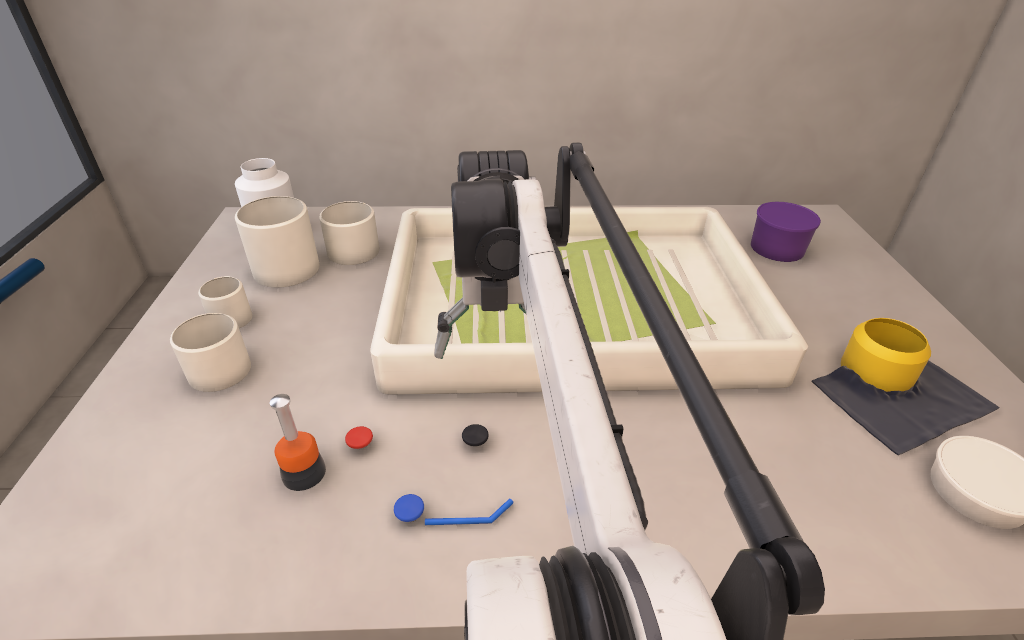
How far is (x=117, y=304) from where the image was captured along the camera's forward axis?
2.831 m

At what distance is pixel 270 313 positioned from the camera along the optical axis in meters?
1.554

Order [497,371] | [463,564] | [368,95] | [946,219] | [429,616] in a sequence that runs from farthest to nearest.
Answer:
[946,219] > [368,95] > [497,371] > [463,564] > [429,616]

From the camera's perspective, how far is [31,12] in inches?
90.73

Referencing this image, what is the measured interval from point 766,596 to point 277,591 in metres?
0.970

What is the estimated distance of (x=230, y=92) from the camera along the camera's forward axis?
2522mm

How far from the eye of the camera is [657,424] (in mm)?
1264

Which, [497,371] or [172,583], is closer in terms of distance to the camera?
[172,583]

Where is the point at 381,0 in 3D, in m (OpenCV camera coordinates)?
(-0.525, -1.286, 2.325)

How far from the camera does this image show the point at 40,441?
220.8 centimetres

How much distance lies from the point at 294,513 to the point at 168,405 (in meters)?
0.449

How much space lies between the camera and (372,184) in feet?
9.222

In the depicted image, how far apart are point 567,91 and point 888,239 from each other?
1956 millimetres

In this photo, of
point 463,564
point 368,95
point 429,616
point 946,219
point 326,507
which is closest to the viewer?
point 429,616

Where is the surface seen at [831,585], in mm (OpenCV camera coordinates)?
(545, 453, 984)

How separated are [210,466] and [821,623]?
1159 mm

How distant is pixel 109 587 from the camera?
964 millimetres

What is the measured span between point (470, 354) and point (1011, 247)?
2.488 metres

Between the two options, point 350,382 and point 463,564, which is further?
point 350,382

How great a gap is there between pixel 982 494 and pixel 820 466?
26.4cm

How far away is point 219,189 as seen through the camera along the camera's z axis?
9.178 feet

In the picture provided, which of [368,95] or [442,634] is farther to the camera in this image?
[368,95]

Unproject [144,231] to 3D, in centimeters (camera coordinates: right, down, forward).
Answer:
(-185.9, -44.8, 292.2)
